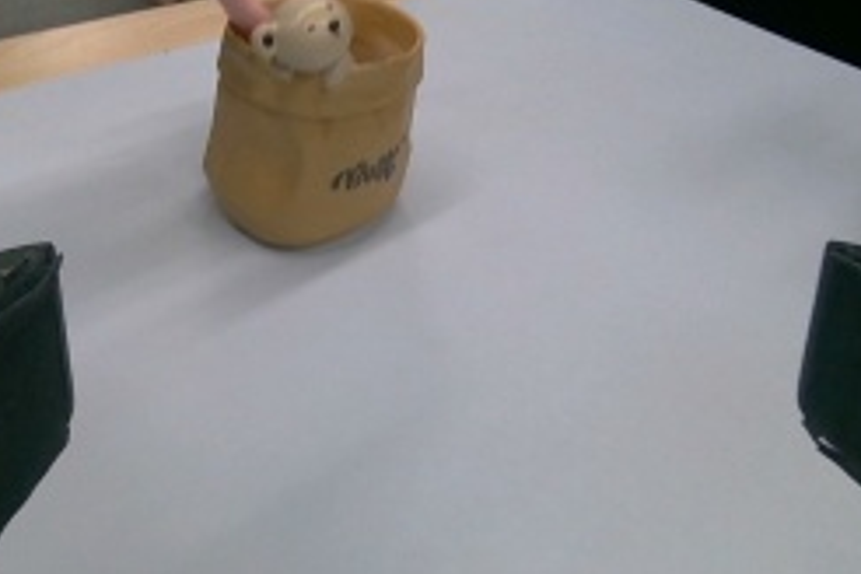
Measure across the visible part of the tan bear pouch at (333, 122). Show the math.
Real size: about 7.3 cm
Edges: (215, 106), (406, 133)
Apparent size = sqrt((406 - 215)^2 + (133 - 106)^2) = 193 px
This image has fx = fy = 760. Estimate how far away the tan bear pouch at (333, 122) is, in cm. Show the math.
Depth = focal length * real size / apparent size = 760 * 7.3 / 193 = 28.7 cm
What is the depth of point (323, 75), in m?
0.26
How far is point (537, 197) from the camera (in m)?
0.35
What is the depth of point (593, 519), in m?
0.22
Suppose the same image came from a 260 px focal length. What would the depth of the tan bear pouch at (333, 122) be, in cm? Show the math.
Depth = focal length * real size / apparent size = 260 * 7.3 / 193 = 9.8 cm
